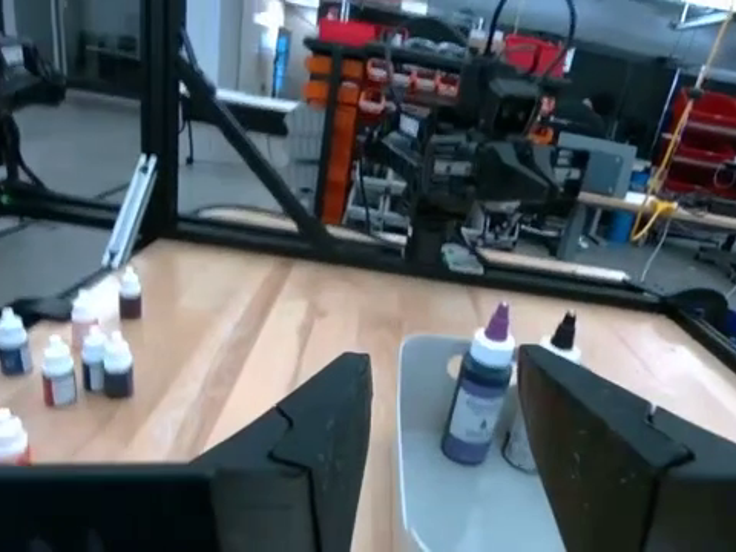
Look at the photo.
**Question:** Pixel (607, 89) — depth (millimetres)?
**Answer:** 3652 mm.

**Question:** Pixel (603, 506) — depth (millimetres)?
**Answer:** 68 mm.

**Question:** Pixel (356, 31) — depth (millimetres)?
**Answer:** 2275 mm.

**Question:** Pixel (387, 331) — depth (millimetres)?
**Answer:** 523 mm.

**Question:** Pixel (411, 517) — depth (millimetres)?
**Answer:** 301 mm.

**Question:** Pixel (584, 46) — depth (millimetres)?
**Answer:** 3662 mm.

